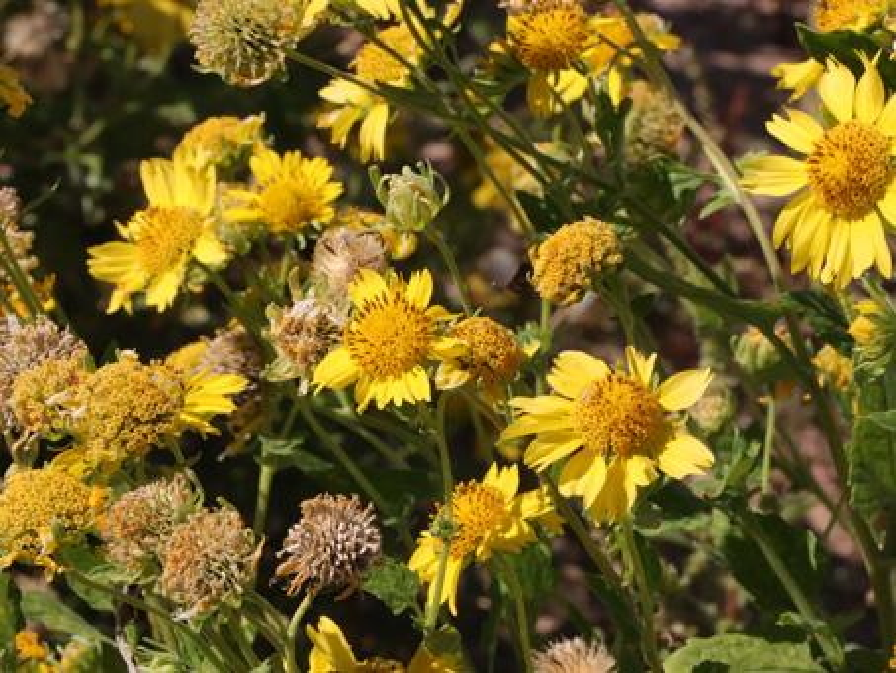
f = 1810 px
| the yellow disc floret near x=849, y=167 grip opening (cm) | 2 |
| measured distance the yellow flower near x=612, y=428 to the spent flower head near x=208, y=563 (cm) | 8 |
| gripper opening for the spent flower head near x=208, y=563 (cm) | 2 |
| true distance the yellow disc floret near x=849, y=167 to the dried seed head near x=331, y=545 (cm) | 13 |
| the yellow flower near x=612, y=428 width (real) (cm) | 4 |
